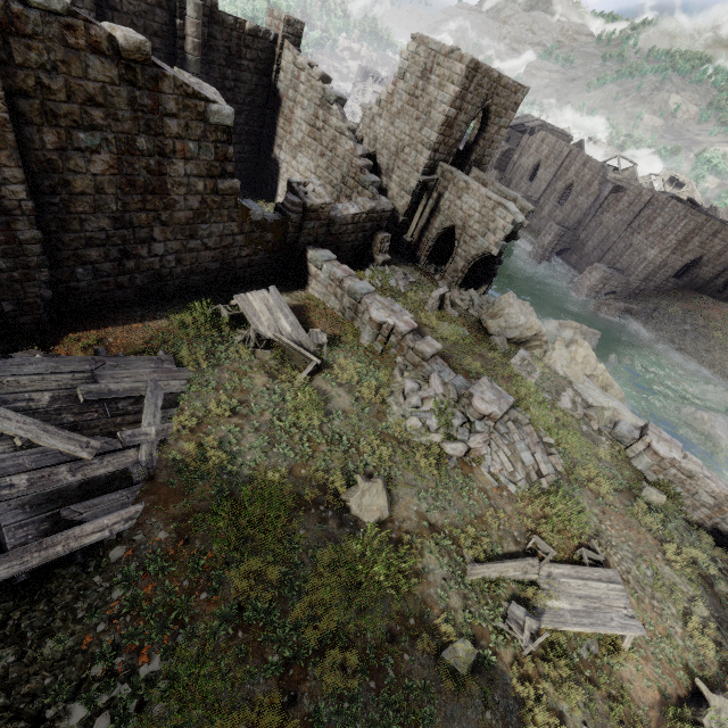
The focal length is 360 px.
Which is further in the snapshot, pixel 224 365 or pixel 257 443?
pixel 224 365

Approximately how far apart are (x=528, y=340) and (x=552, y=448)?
7.65m

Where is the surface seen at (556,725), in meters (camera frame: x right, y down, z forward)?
(3.44, 6.44, 6.49)

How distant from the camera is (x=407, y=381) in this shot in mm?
11734

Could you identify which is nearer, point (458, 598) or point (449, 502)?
point (458, 598)

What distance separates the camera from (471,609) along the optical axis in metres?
7.38

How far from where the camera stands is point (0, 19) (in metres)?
6.23

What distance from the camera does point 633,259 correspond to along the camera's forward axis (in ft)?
119

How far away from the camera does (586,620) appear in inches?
299

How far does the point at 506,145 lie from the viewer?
60.0 metres

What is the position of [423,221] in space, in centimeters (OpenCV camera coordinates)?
(366, -874, 2228)

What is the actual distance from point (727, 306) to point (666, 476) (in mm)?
34370

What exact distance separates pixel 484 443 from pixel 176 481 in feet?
26.6

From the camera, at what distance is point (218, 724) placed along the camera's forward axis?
5133mm

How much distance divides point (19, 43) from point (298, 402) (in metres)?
8.95

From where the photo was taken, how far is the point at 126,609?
5.89 metres

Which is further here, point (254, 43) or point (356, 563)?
point (254, 43)

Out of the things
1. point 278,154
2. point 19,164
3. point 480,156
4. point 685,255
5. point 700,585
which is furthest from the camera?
point 685,255

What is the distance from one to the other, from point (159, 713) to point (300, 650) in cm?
210

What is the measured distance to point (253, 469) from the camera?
27.9 ft

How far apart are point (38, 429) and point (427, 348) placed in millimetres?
10152

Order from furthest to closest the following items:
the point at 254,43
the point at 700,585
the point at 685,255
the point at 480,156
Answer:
1. the point at 685,255
2. the point at 480,156
3. the point at 254,43
4. the point at 700,585

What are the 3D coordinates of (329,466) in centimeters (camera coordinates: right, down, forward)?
(-87, 259, 916)
